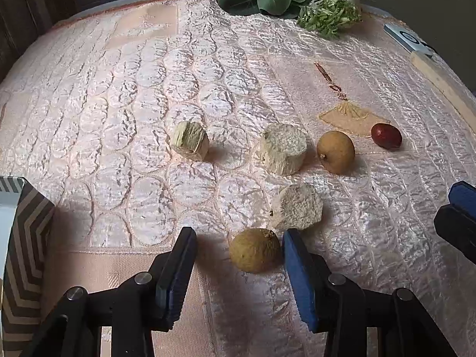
(1) how wide would u say the tan round fruit at pixel (255,250) is
Use centimetres. Digits only.
Solution: 2.6
